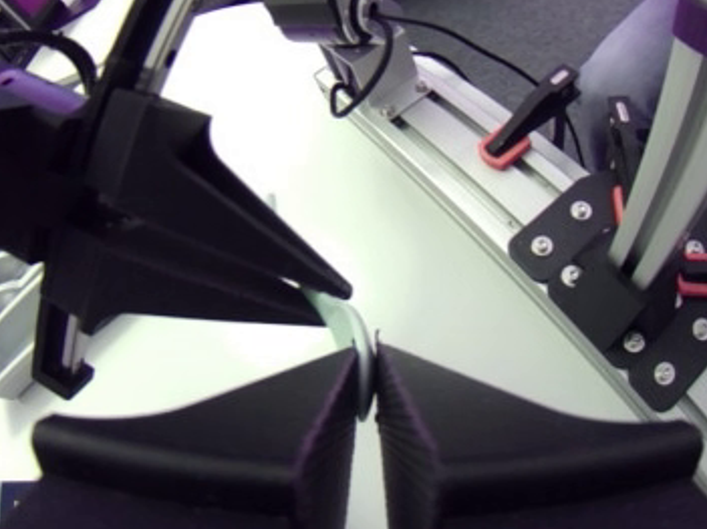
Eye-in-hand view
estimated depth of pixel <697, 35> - 8.2 centimeters
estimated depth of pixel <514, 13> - 140.5 centimeters
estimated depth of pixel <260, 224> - 12.6 centimeters
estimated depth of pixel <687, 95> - 10.2 centimeters
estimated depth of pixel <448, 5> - 152.7 centimeters
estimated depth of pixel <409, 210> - 38.6 centimeters
